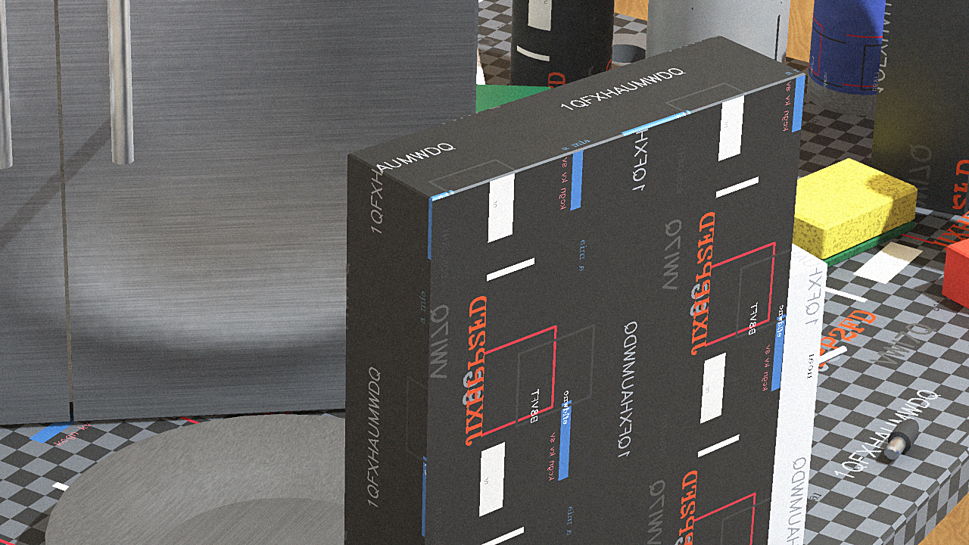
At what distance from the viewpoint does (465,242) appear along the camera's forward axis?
1.261m

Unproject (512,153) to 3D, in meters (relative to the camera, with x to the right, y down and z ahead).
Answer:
(0.012, -0.049, 1.280)

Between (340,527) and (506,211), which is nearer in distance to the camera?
(506,211)

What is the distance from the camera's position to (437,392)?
1283mm

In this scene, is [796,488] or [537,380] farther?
[796,488]

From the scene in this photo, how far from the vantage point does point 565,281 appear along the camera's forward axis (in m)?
1.310

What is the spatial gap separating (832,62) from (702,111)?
71.5cm

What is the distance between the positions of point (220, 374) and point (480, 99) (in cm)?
34.8

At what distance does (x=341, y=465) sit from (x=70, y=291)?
169mm

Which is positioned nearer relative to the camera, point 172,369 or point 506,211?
point 506,211

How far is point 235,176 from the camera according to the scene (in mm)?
1592

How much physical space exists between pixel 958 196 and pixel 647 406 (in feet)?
1.889

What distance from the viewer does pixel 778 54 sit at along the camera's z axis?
191.7cm

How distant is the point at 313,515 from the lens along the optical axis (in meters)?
1.563

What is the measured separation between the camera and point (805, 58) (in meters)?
2.341

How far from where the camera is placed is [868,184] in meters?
1.873

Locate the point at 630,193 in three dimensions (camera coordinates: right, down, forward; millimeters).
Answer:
(62, -34, 1317)
